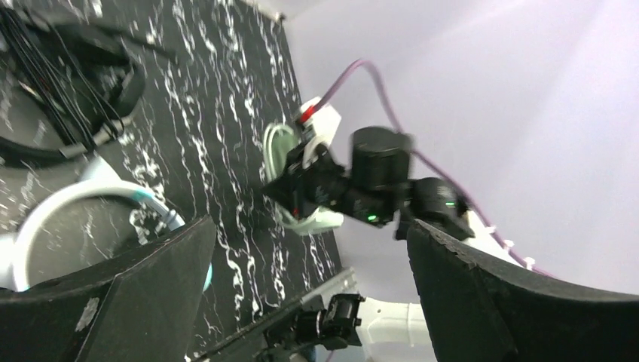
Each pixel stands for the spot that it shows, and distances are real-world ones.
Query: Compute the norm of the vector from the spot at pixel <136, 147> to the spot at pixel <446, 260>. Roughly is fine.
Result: The direct distance between the spot at pixel <136, 147> and the spot at pixel <446, 260> works out to 459 mm.
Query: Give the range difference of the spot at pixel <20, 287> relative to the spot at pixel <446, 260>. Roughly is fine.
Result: Relative to the camera, the spot at pixel <20, 287> is deeper than the spot at pixel <446, 260> by 183 mm.
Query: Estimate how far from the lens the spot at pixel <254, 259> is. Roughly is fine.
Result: In this image, the depth of the spot at pixel <254, 259> is roughly 595 mm.
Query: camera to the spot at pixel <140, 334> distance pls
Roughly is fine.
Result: The distance from the camera to the spot at pixel <140, 334> comes out to 88 mm.
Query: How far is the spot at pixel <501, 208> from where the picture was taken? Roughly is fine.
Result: The spot at pixel <501, 208> has a depth from the camera of 699 mm.
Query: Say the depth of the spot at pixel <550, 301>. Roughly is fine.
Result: From where the picture was taken, the spot at pixel <550, 301> is about 60 mm away.
